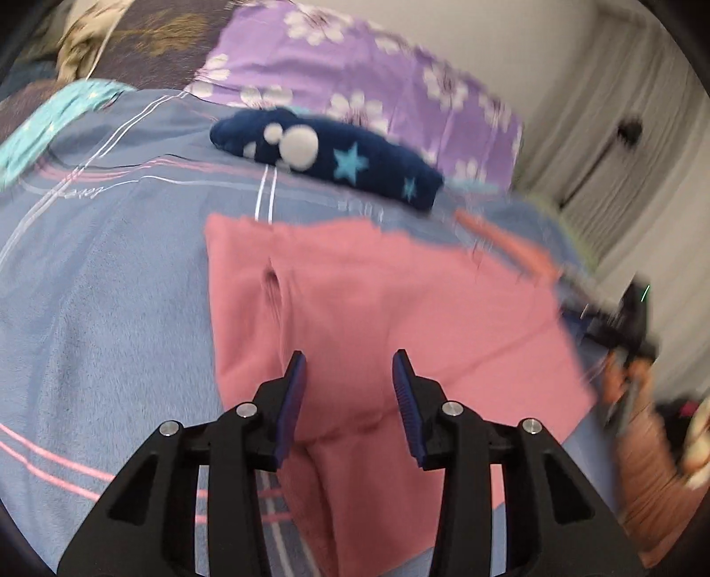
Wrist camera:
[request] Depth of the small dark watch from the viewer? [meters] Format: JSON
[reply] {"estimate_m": null}
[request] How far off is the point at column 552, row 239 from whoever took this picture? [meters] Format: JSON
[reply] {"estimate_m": 0.782}
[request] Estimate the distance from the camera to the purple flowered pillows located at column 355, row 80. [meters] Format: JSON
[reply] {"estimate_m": 0.777}
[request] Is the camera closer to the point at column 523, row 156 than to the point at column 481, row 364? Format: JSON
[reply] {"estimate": false}
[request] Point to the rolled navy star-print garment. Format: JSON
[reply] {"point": [329, 156]}
